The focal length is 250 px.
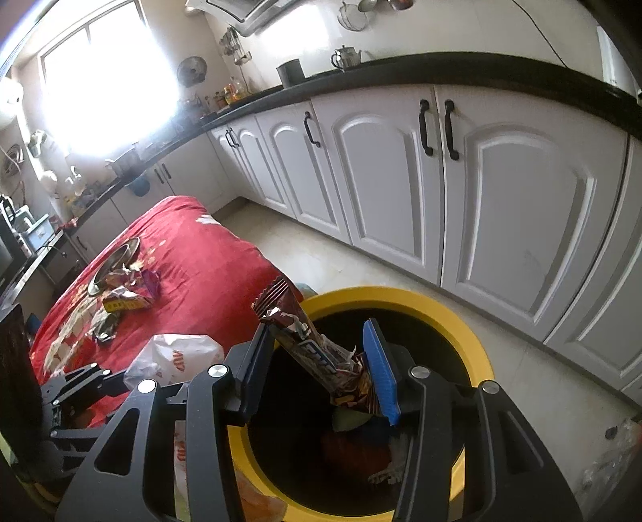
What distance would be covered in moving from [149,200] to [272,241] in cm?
96.0

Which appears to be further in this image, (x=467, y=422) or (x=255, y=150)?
(x=255, y=150)

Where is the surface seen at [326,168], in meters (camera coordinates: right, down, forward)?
(0.026, -0.321, 0.785)

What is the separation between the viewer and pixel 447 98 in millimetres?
336

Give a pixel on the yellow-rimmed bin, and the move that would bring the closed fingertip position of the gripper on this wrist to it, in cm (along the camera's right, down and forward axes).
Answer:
[459,324], offset (14.0, 2.5, 8.5)

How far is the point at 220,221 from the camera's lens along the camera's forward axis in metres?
1.755

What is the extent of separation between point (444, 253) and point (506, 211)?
24.9cm

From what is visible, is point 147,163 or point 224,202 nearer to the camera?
point 147,163

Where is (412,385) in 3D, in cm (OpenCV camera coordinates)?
(3.1, 4.1, 7.1)

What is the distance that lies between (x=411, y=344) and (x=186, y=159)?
1766mm

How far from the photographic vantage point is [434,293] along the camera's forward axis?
2.536ft

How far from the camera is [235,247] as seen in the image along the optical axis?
0.346 metres

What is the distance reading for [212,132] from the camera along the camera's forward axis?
1.379m

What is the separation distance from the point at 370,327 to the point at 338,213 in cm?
84.3

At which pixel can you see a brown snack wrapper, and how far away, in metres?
(317, 345), 0.103 metres

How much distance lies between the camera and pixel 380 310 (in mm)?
278

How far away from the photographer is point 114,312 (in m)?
0.294

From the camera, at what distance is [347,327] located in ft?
1.008

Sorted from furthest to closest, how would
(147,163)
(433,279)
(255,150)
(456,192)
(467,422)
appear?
1. (147,163)
2. (255,150)
3. (433,279)
4. (456,192)
5. (467,422)
